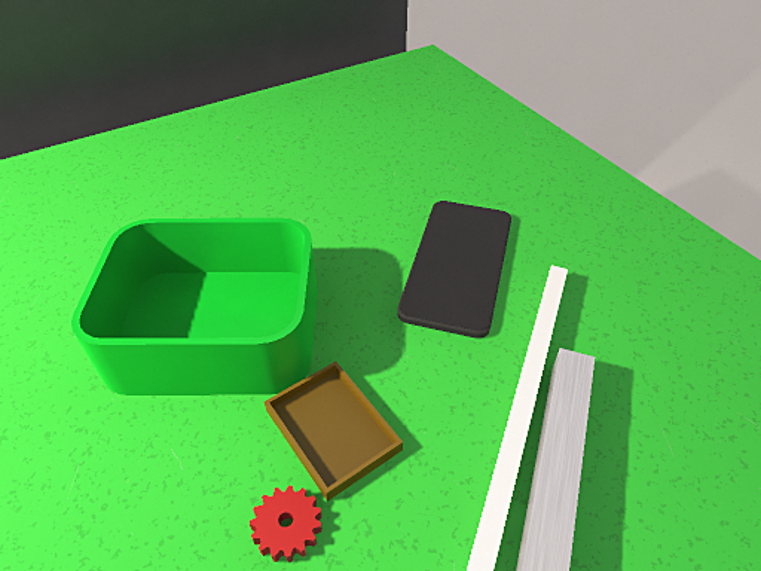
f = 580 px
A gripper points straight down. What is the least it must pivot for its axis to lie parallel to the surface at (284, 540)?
90 deg
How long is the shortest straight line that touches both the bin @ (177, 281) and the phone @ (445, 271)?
6.0 cm
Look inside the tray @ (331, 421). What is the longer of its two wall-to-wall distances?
6.8 cm
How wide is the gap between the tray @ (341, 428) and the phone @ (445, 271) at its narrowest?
6.2 cm
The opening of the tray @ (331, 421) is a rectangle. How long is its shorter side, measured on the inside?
4.9 cm
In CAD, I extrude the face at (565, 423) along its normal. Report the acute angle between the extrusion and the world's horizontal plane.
90 deg
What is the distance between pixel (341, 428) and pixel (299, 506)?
5.5 cm
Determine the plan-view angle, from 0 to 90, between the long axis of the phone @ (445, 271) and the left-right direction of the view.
74 deg
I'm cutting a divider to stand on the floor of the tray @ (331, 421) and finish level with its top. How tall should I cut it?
0.8 cm
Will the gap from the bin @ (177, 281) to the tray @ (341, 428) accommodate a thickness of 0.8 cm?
no
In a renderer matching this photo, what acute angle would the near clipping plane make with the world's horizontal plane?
44 deg
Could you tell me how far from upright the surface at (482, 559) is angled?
90 deg
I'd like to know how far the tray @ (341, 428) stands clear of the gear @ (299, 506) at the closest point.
0.6 cm
